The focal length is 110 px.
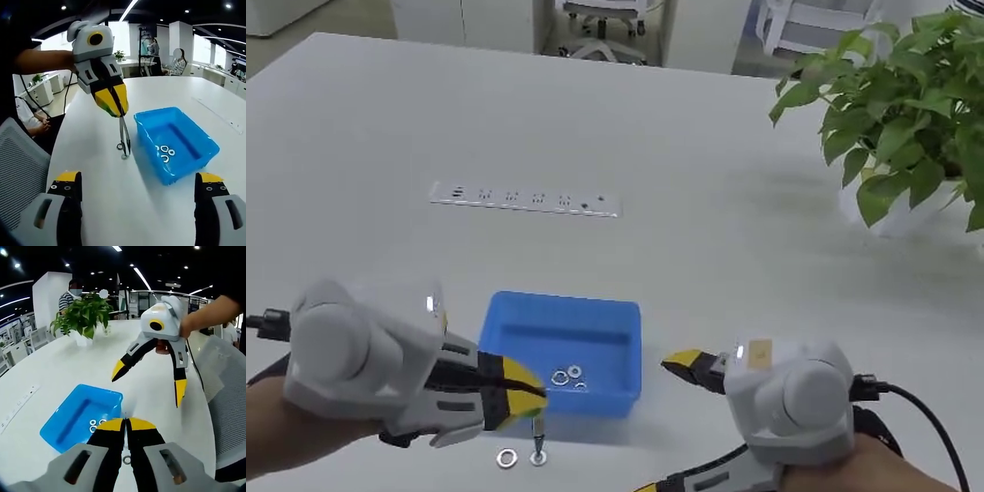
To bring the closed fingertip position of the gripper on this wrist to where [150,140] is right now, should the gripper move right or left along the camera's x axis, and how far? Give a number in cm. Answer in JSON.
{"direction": "right", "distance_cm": 2.3}

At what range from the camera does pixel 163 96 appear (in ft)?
1.503

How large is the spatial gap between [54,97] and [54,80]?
2.171 feet

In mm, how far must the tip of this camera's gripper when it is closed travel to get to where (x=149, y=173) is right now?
69

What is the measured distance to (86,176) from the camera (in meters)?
0.187

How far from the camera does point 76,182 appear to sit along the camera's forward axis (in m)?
0.084

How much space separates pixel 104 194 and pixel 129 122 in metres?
0.212

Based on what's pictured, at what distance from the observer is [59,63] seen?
0.684 feet

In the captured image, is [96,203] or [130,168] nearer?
[96,203]

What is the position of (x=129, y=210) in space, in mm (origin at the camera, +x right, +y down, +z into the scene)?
(4, 136, 128)

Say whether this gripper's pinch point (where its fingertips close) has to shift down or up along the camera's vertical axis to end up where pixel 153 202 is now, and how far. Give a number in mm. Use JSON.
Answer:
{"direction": "down", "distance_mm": 63}

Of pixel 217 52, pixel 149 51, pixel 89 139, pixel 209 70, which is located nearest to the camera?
pixel 89 139

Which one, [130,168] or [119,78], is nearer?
[119,78]

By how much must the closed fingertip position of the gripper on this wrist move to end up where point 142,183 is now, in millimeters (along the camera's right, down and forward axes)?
(9, 41, 45)

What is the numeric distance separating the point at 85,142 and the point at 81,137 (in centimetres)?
2.8

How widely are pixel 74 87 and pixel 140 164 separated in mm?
4168

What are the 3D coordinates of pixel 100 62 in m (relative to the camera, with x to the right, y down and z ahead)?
(-0.045, -0.112, 0.178)

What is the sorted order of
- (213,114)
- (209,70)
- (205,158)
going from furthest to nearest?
(209,70) > (213,114) > (205,158)

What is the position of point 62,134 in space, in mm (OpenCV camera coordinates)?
(-190, 34, 302)

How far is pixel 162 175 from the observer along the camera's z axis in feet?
0.484

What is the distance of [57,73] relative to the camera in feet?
11.424

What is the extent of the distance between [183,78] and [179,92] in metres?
0.426

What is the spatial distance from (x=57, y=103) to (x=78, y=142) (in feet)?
10.013

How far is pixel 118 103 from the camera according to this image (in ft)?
0.525

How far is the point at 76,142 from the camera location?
269 mm

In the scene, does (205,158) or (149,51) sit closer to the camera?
(205,158)

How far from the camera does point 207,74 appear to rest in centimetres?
212.8
